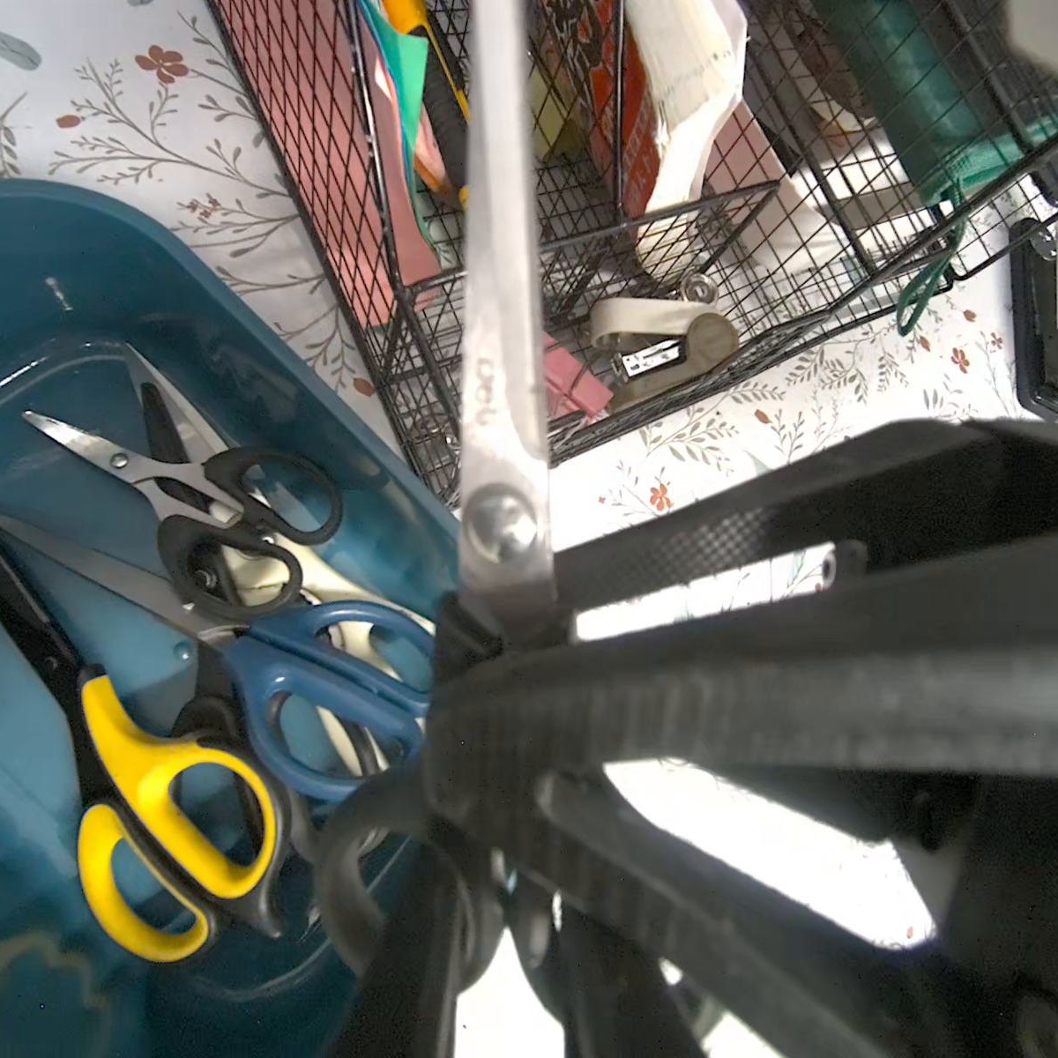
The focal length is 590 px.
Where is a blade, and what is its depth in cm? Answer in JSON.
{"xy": [108, 570], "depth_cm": 20.6}
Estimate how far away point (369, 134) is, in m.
0.17
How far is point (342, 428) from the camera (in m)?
0.19
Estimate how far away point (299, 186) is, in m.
0.26
